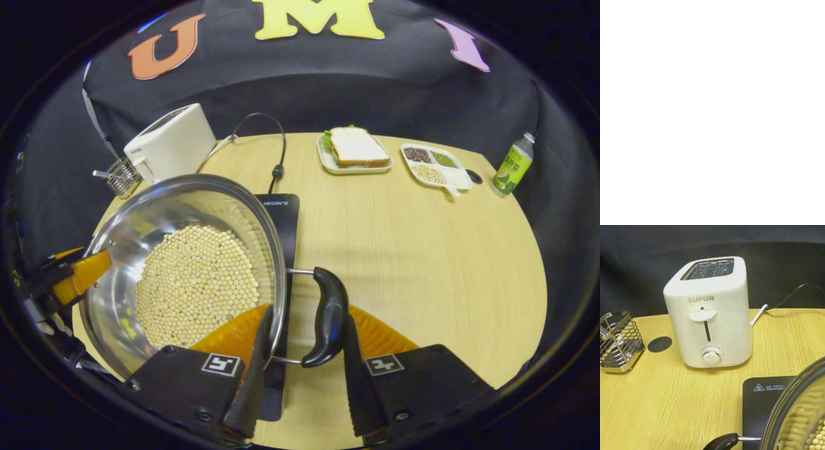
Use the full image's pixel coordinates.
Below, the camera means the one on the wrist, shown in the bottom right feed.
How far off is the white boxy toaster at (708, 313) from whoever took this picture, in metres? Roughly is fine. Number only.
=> 0.29
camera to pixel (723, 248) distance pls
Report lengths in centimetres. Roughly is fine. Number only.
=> 52
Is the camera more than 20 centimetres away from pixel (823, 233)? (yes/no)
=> Yes.
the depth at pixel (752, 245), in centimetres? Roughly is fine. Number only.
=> 51
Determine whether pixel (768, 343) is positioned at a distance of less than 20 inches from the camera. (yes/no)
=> Yes.
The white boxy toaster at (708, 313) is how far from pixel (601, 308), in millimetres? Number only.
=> 509
